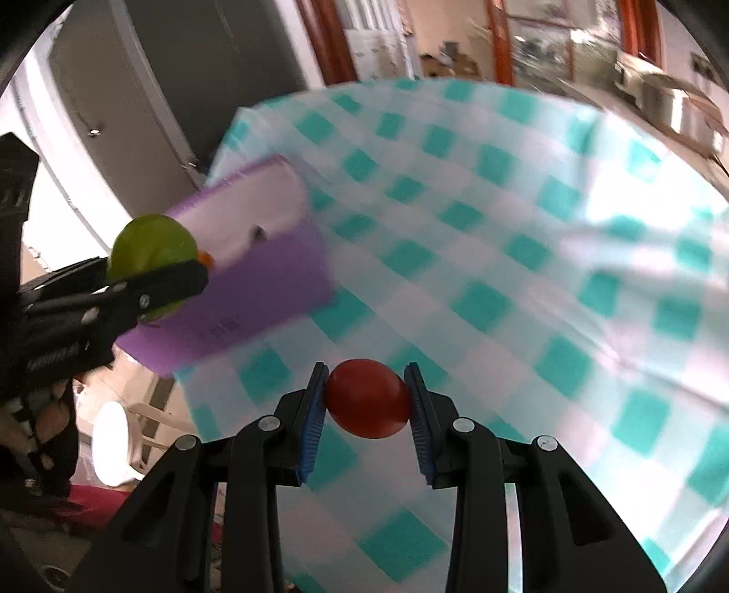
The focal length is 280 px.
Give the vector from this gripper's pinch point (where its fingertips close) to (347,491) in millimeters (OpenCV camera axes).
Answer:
(-18, 130, 81)

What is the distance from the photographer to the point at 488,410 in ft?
0.753

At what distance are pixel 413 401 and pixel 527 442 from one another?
191mm

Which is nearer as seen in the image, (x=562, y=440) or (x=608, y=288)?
(x=562, y=440)

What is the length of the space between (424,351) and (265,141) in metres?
0.450

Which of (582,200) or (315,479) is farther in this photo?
(582,200)

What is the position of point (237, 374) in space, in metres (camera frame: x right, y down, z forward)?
(-0.157, 0.085, 0.310)

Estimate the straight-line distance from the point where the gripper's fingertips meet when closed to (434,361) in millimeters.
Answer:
160

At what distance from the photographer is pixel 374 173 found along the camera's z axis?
501 millimetres

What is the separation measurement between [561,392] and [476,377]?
91 mm

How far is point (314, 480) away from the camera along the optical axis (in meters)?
0.221

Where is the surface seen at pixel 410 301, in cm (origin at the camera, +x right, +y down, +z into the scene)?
(5.0, -0.3, 32.4)

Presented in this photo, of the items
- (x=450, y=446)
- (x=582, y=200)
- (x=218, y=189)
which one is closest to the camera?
(x=450, y=446)

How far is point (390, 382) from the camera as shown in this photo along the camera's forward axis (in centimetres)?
10.2

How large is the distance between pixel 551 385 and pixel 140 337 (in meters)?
0.456

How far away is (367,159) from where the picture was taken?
49.5 cm

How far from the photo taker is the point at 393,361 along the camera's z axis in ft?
0.928

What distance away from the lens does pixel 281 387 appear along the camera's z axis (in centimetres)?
28.8

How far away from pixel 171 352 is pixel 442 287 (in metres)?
0.349

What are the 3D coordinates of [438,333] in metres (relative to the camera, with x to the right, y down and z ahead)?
(0.076, 0.030, 0.291)

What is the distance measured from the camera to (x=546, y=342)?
253 millimetres

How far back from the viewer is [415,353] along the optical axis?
28.3 centimetres

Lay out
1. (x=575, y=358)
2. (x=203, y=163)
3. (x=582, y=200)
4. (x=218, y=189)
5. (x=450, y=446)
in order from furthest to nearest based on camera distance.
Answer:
(x=203, y=163) > (x=218, y=189) > (x=582, y=200) > (x=575, y=358) > (x=450, y=446)

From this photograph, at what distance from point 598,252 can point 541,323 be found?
0.524 feet

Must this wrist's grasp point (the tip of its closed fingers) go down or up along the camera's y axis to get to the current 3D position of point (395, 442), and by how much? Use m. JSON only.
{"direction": "down", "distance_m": 0.087}

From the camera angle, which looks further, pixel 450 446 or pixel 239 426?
pixel 239 426

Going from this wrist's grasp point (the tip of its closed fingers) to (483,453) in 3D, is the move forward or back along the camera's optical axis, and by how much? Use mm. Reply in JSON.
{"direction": "back", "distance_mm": 70}
